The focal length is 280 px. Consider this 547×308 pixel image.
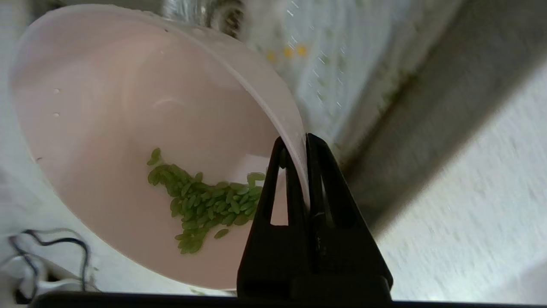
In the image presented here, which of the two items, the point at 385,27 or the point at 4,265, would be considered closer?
the point at 385,27

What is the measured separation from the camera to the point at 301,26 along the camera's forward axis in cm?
37.1

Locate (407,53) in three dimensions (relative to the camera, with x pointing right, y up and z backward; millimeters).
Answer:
(165, 124, -338)

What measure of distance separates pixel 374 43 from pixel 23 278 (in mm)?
763

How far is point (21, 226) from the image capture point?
45.8 centimetres

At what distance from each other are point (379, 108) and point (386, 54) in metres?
0.071

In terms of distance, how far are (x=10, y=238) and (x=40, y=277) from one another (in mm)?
94

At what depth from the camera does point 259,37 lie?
0.396 metres

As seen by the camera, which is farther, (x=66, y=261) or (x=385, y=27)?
(x=66, y=261)

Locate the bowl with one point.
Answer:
(127, 127)

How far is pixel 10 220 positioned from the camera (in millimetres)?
453

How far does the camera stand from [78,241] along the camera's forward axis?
0.427 metres

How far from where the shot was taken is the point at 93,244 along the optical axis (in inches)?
16.32

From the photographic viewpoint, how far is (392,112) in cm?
37.5

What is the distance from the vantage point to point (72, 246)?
0.443 meters

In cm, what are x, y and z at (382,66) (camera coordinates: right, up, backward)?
(14.1, 11.3, -35.5)

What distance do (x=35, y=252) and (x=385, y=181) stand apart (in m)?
0.627
